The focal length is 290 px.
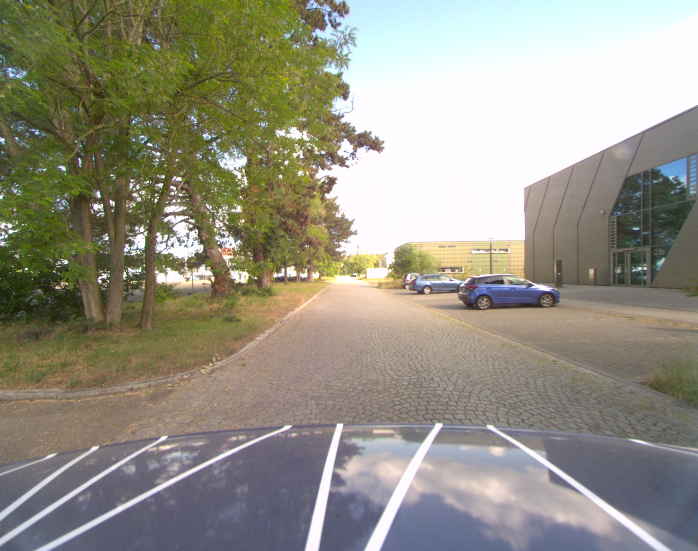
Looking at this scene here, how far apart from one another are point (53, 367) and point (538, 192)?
34822mm

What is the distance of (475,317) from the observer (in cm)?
1128

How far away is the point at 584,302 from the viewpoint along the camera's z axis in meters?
14.0

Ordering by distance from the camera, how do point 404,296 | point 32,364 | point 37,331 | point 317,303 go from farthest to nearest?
point 404,296 → point 317,303 → point 37,331 → point 32,364

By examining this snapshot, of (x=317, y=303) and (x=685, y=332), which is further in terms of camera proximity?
(x=317, y=303)

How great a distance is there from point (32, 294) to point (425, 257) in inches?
2706

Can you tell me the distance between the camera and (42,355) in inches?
203

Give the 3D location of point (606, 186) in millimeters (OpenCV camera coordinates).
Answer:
(18486, -6371, 21752)

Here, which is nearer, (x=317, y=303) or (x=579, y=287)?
(x=317, y=303)

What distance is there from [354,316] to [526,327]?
5622 millimetres

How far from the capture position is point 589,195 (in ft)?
76.1

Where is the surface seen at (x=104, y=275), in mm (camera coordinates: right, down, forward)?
(-6781, 14, 7891)

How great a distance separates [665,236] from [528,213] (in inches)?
818

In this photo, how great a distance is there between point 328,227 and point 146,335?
2979 centimetres

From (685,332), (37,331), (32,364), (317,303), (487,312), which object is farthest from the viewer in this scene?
(317,303)

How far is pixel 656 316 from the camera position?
9960mm

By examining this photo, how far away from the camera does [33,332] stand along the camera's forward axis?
6389mm

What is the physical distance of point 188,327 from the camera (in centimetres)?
837

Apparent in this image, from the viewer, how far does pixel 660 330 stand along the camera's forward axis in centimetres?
815

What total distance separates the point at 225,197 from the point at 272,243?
1239 cm

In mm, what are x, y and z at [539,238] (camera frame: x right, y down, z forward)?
(18411, -3539, 29019)

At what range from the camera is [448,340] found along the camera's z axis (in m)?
7.34

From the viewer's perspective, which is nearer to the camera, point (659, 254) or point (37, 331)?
point (37, 331)
